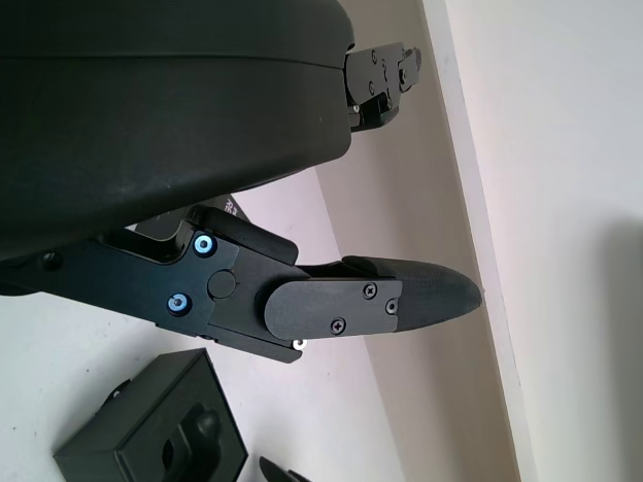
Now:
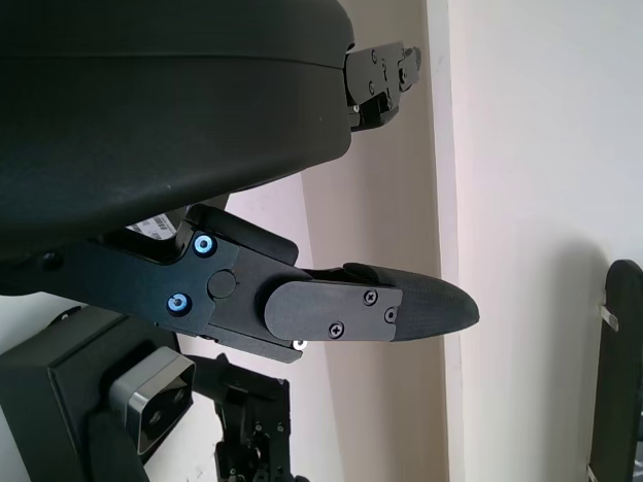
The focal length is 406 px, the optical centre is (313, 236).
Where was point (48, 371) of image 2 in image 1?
[115, 454]
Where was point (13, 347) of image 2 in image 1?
[78, 431]
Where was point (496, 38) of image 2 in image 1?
[499, 27]
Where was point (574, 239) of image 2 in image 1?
[617, 216]
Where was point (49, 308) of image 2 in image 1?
[105, 385]
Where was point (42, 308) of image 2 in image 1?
[99, 386]
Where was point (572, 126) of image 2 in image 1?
[595, 101]
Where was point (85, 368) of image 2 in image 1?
[147, 445]
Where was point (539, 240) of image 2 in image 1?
[579, 223]
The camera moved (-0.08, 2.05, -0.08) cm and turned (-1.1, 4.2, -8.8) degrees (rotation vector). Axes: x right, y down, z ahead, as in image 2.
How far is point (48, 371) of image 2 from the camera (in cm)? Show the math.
Match in image 1: (115, 454)
Lens distortion: small
With the camera's turn undone = (115, 454) rotated by (1.1, -4.2, 8.8) degrees = (47, 417)
Shift in y = 417 - 371 = 46 px
Pixels from centre = 417 - 236 = 181 px
Depth = (focal length * move down - pixels from centre * move ahead) / shift = (406 * 2.05 - 181 * (-0.08)) / 46 = (832.3 - (-14.48)) / 46 = 846.78 / 46 = 18.4 cm
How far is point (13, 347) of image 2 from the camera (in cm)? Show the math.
Match in image 1: (78, 431)
Lens distortion: small
With the camera's turn undone = (78, 431) rotated by (1.1, -4.2, 8.8) degrees = (10, 389)
Shift in y = 389 - 347 = 42 px
Pixels from centre = 389 - 236 = 153 px
Depth = (focal length * move down - pixels from centre * move ahead) / shift = (406 * 2.05 - 153 * (-0.08)) / 42 = (832.3 - (-12.24)) / 42 = 844.54 / 42 = 20.1 cm
